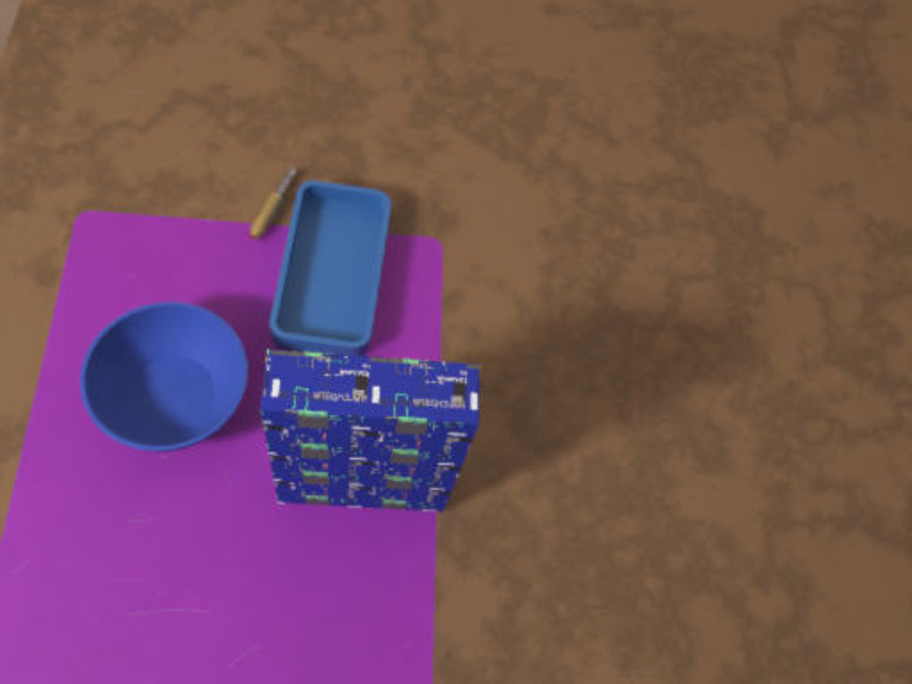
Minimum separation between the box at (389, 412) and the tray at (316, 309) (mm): 77
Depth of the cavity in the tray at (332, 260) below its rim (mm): 17
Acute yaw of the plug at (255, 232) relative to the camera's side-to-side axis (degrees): 69
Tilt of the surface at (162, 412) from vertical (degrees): 90
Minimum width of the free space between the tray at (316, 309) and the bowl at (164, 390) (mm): 29
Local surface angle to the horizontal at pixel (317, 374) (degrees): 0
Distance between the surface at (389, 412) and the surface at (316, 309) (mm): 231
